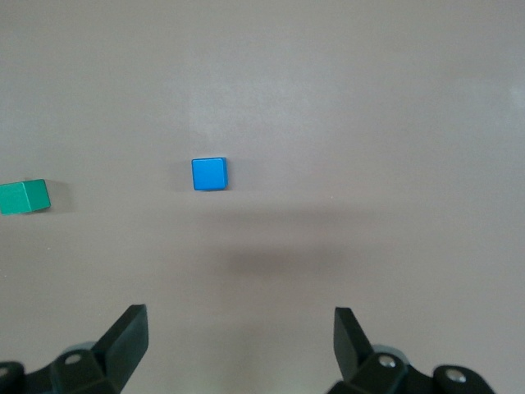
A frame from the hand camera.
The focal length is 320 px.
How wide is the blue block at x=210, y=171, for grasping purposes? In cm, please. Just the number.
5.5

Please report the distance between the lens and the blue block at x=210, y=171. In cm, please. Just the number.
50.5

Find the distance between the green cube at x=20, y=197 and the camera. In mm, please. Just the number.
507

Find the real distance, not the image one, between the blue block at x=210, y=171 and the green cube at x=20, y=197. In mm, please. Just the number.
310

